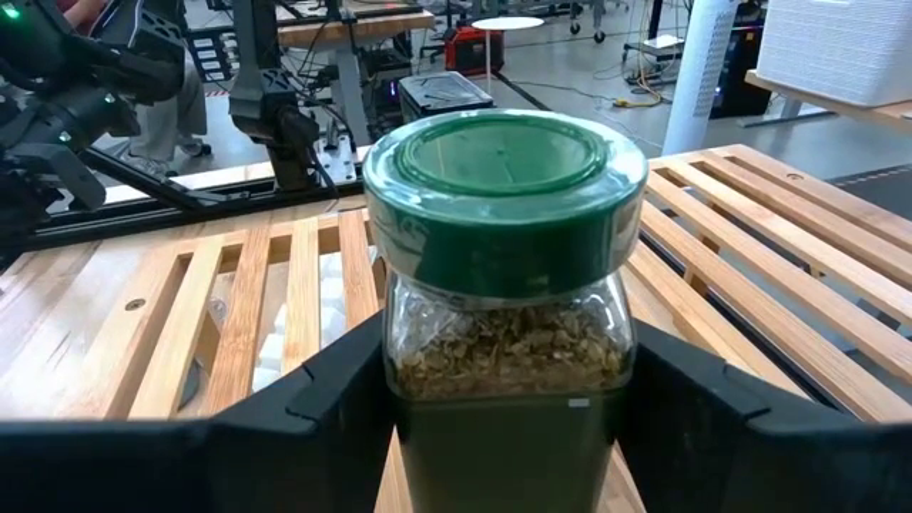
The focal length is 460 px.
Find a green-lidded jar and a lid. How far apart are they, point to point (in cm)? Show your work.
Green-lidded jar: pixel (502, 322), depth ~ 7.5 cm
Lid: pixel (546, 218), depth ~ 6.2 cm
Difference across the image ~ 1.6 cm
Depth difference = 7.5 - 6.2 = 1.3 cm
Distance = sqrt(difference across the image**2 + depth difference**2) = sqrt(1.6**2 + 1.3**2) = 2.1 cm
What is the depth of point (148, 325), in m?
0.211
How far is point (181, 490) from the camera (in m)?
0.035
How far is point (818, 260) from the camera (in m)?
0.213
